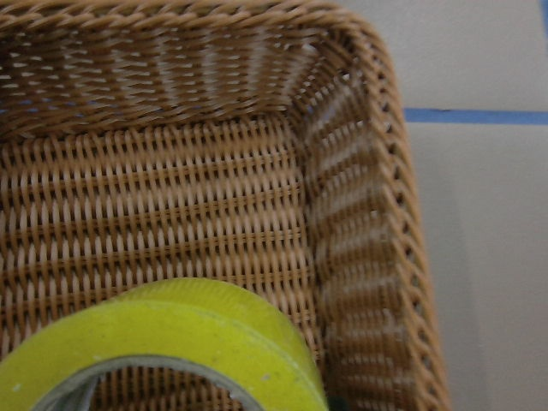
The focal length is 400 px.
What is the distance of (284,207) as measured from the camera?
0.228 metres

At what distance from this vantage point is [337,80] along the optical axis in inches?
8.04

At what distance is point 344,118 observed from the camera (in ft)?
0.673

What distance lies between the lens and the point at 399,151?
7.15 inches

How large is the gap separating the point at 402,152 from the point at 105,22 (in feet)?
0.463

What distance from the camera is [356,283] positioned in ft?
0.653

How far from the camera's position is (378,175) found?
0.606ft

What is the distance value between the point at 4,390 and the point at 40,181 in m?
0.133

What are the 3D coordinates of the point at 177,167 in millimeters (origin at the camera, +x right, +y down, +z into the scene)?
(-54, -23, 222)

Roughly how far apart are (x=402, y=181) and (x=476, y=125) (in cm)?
12.5

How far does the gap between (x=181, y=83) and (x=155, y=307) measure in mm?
135

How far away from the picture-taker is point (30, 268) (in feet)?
0.668

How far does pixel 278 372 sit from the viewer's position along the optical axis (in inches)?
4.29

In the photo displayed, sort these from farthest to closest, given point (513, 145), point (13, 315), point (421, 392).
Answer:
point (513, 145) → point (13, 315) → point (421, 392)

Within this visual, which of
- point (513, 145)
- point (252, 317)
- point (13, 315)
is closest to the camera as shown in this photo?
point (252, 317)

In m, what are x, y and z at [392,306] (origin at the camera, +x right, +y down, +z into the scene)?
(0.053, 0.045, 0.180)

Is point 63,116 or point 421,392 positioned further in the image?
point 63,116

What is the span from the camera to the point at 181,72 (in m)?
0.200

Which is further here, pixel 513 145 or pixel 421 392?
pixel 513 145

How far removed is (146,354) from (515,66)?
11.89 inches

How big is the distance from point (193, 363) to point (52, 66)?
15.6 cm

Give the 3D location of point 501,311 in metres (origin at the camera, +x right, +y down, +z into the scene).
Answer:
(0.144, 0.066, 0.252)

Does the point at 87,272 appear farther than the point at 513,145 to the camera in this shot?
No
